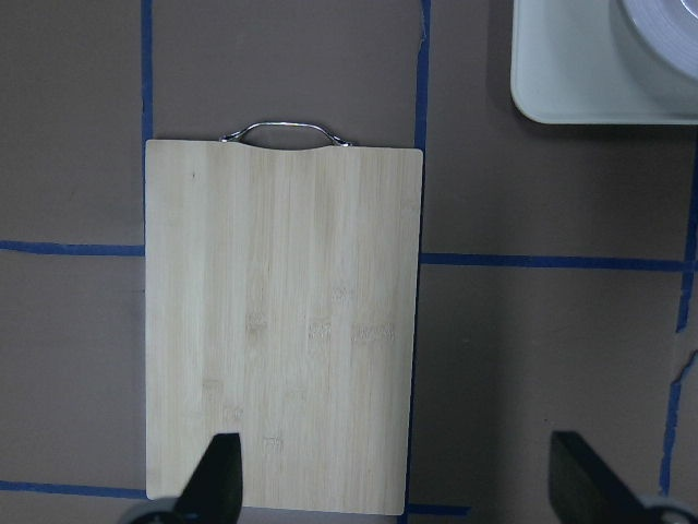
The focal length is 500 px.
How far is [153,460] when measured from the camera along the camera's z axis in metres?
0.47

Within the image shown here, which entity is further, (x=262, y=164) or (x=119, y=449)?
(x=119, y=449)

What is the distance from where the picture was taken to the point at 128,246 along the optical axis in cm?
45.8

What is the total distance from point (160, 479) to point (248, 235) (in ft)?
0.81

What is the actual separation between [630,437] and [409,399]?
0.20 m

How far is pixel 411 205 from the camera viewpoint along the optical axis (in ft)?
1.44

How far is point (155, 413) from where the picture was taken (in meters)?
0.47

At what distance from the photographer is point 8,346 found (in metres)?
0.47

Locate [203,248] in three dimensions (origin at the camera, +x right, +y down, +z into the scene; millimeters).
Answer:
(-134, -11, 449)

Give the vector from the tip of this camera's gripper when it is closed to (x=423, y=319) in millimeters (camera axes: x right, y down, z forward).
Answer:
(51, -6, 294)

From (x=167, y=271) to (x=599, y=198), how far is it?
38.4cm

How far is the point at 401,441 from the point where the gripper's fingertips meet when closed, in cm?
32.1

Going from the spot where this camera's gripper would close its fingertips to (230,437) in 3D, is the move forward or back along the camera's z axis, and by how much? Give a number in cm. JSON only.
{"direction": "back", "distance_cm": 2.0}

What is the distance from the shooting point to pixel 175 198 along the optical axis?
0.45 m

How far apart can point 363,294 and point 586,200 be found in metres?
0.21

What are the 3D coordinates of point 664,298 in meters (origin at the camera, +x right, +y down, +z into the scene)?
(0.271, 0.033, 0.439)

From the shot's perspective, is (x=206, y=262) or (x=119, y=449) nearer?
(x=206, y=262)

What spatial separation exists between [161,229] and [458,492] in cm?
36.4

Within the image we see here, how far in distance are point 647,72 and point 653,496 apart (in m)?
0.38

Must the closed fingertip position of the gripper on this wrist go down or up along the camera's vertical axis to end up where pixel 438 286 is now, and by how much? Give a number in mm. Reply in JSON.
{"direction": "up", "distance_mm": 36}

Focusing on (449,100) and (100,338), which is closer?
(449,100)

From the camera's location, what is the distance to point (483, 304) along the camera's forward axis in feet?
1.47

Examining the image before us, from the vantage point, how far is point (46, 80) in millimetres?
445

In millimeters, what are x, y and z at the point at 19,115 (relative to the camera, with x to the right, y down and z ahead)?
(-300, -131, 450)

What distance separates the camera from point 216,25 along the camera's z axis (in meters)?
0.43
